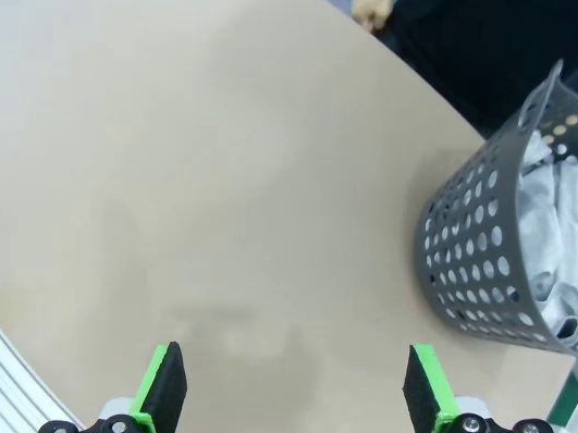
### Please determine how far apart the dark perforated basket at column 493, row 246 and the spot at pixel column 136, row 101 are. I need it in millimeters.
approx 391 millimeters

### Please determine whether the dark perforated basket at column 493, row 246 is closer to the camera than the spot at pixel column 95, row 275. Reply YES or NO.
YES

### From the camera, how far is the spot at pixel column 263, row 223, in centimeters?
About 40.9 centimeters.

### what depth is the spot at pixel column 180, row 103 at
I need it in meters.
Close to 0.427 meters.

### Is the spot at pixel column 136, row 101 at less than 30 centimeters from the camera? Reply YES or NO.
NO

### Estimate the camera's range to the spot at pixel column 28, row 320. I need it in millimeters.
Close to 334 millimeters.

